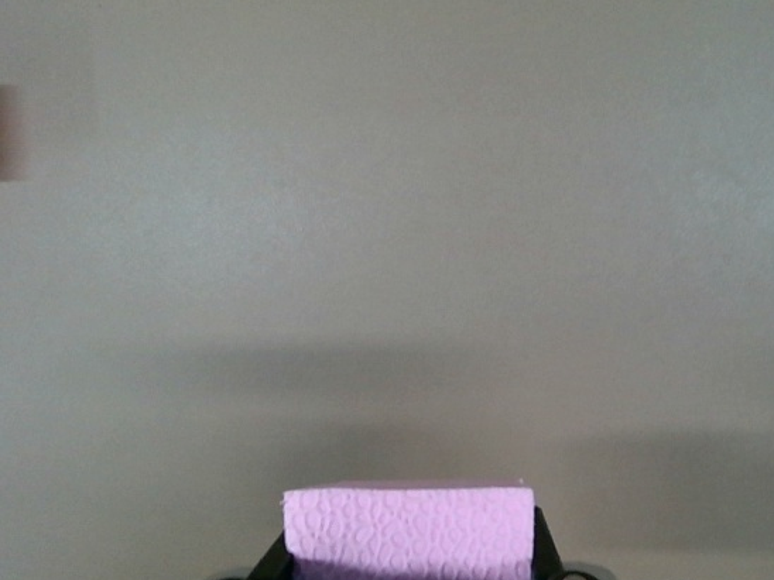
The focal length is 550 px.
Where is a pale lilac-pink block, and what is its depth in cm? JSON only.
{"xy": [413, 575], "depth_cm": 12.1}
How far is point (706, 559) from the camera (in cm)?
30.9
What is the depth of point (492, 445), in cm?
32.3
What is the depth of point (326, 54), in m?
0.32
